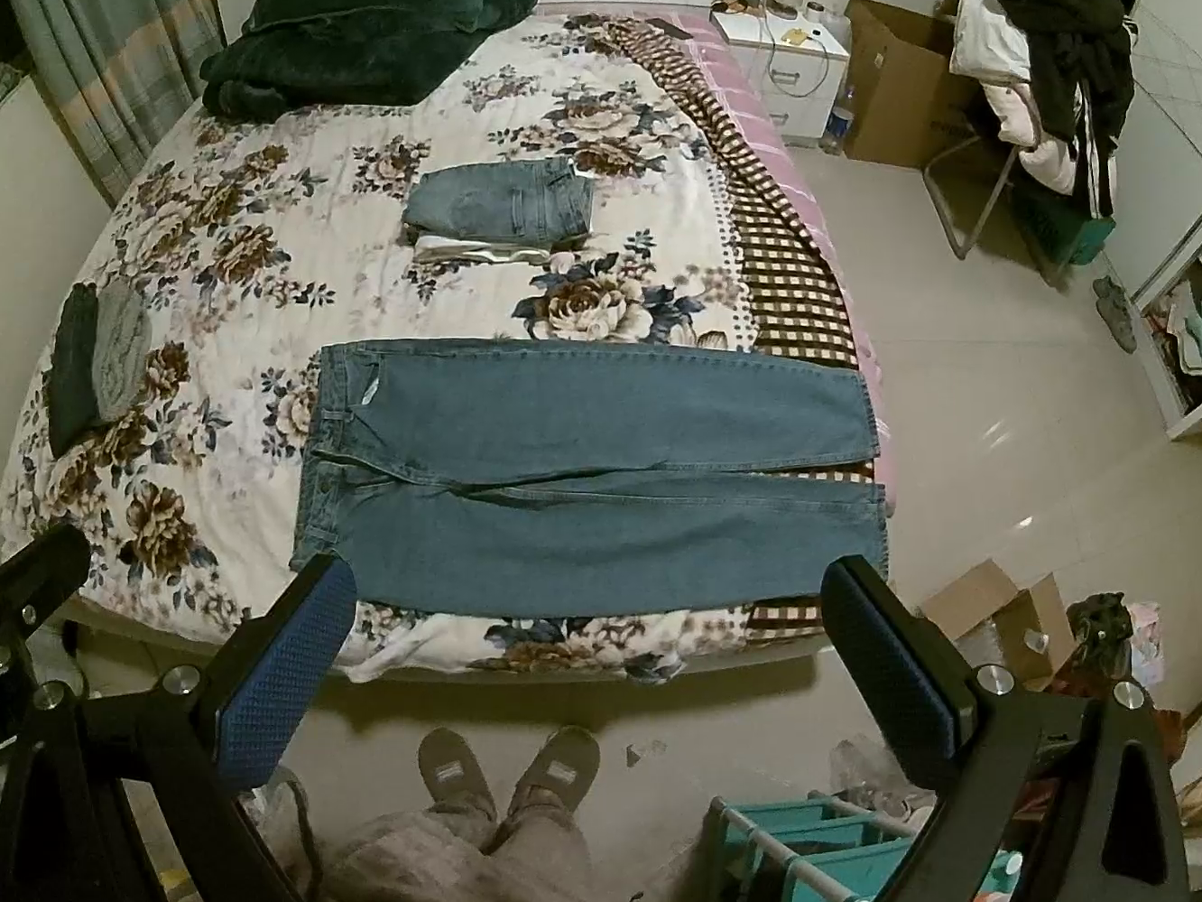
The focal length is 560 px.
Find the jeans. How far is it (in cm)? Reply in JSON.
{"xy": [479, 477], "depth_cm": 77.2}
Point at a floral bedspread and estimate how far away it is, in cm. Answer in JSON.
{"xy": [263, 248], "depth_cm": 99.2}
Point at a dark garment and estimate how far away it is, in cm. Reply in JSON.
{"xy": [364, 16], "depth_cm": 118.3}
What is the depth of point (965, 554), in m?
1.22
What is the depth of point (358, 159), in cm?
112.7
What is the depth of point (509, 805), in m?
0.95
